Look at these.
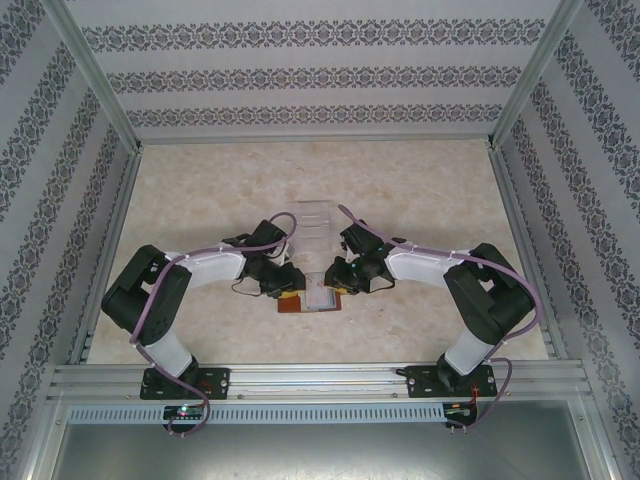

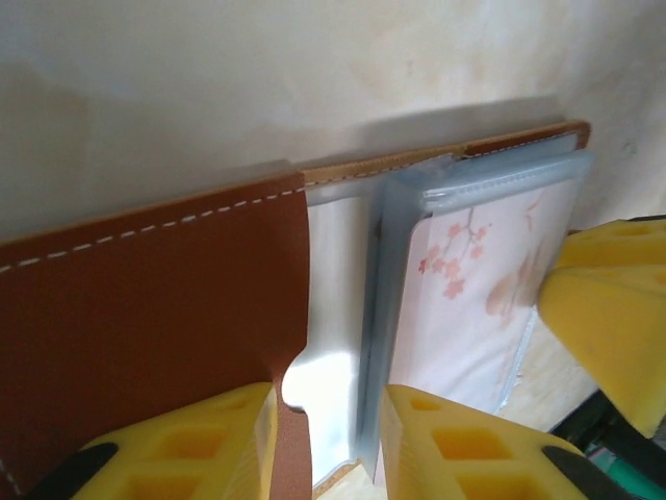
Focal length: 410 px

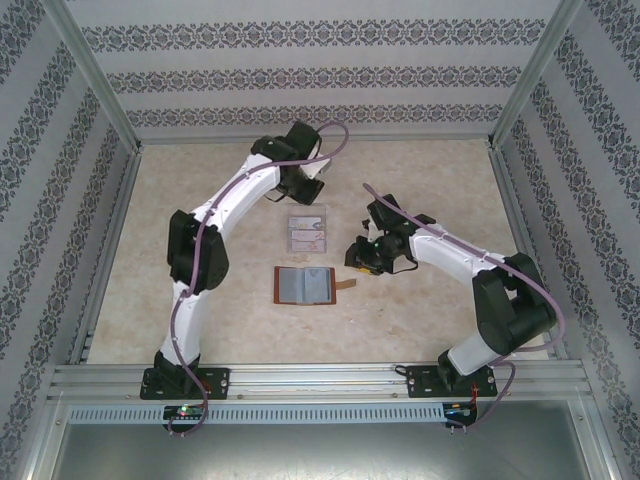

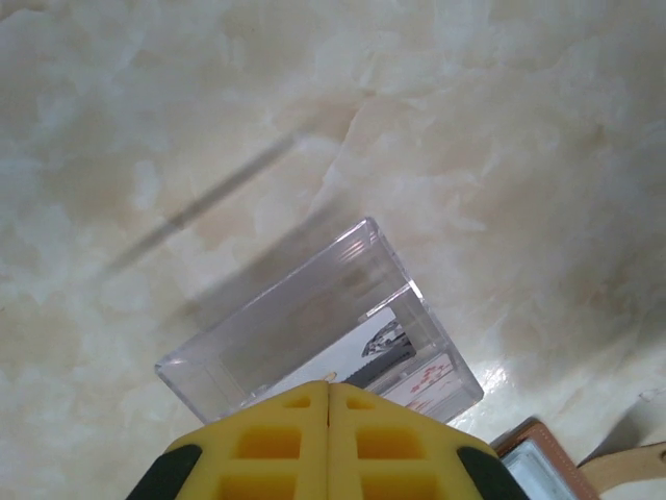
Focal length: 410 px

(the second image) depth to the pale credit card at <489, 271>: 4.0 in
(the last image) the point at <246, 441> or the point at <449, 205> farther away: The point at <449, 205>
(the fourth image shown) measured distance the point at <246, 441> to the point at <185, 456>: 0.5 in
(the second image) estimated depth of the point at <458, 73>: 3.5 in
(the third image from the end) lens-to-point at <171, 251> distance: 2.6 in
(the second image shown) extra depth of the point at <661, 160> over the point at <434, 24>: 4.4 in
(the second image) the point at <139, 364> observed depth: 2.7 in
